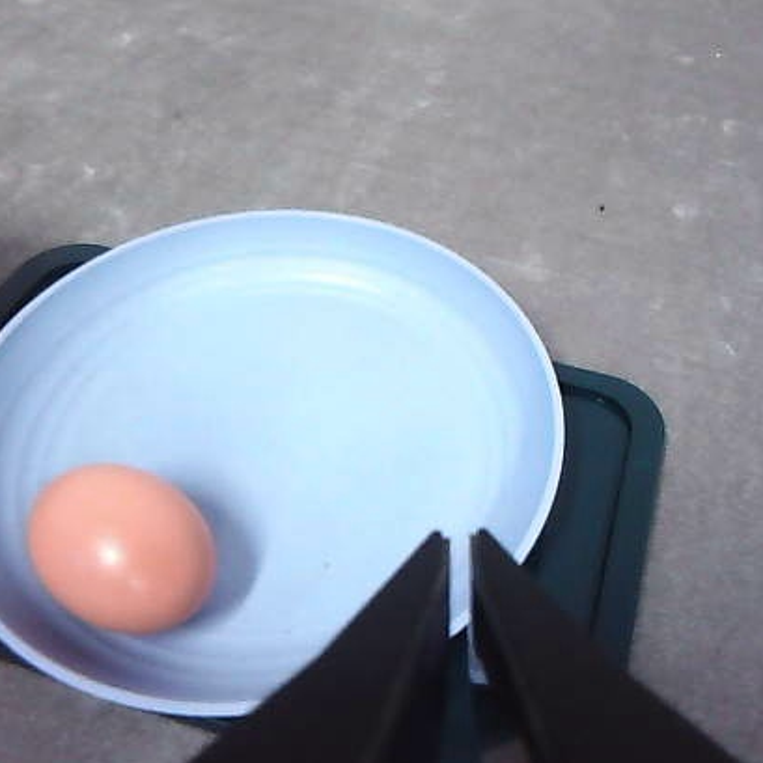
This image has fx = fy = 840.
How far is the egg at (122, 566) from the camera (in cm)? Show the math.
Physical span ≈ 4.7 cm
Endpoints: (122, 465), (122, 631)
Apparent span = 631 - 465 = 166 px
Depth = focal length × physical span / apparent span = 840 × 4.7 / 166 = 23.8 cm
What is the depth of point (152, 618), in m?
0.233
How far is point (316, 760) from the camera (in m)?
0.068
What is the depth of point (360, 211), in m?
0.400
